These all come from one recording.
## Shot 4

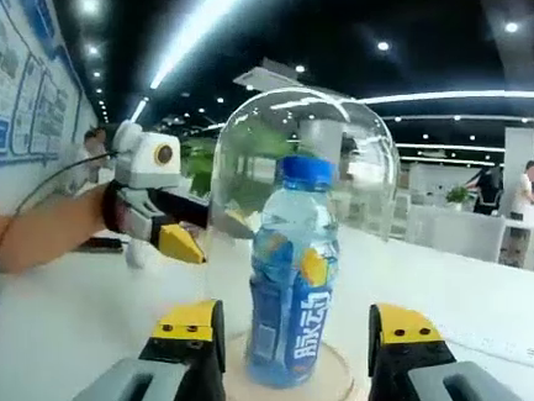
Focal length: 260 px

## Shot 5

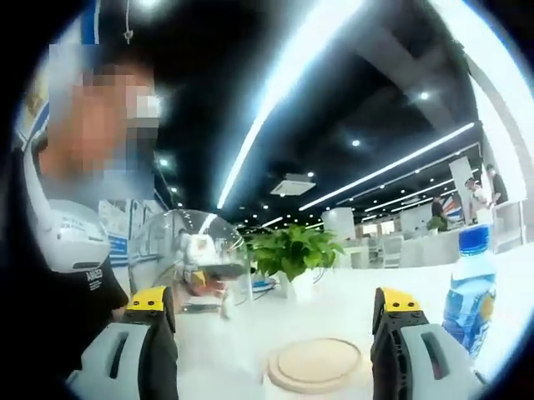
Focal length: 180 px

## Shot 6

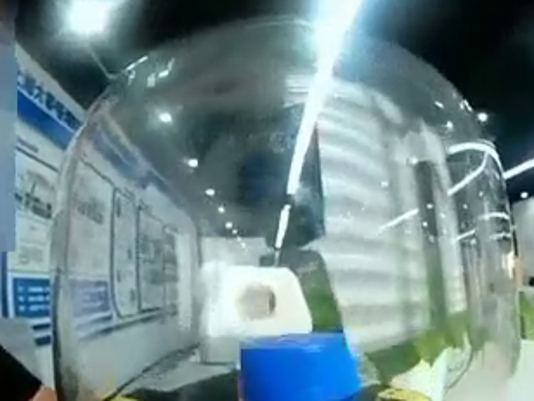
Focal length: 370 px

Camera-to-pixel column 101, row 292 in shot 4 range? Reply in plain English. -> The image puts pixel column 101, row 292 in shot 4 at a depth of 0.33 meters.
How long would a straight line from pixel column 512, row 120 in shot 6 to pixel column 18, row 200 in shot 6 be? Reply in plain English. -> Taking depth into account, pixel column 512, row 120 in shot 6 and pixel column 18, row 200 in shot 6 are 4.34 meters apart.
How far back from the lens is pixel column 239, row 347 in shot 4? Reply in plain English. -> Looking through the camera, pixel column 239, row 347 in shot 4 is about 0.26 meters away.
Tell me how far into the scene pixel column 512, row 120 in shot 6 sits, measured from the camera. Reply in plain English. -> The depth at pixel column 512, row 120 in shot 6 is 3.21 meters.
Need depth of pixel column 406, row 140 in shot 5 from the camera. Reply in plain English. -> In camera coordinates, pixel column 406, row 140 in shot 5 has a depth of 2.58 meters.
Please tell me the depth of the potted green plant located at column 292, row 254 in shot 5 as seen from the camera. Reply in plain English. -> The depth of the potted green plant located at column 292, row 254 in shot 5 is 0.63 meters.
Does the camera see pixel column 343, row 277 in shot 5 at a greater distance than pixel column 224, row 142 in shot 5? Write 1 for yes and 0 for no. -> 0
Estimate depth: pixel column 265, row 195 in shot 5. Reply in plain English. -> Pixel column 265, row 195 in shot 5 has a depth from the camera of 5.01 meters.
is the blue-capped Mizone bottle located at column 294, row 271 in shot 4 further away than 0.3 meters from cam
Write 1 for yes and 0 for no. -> 0
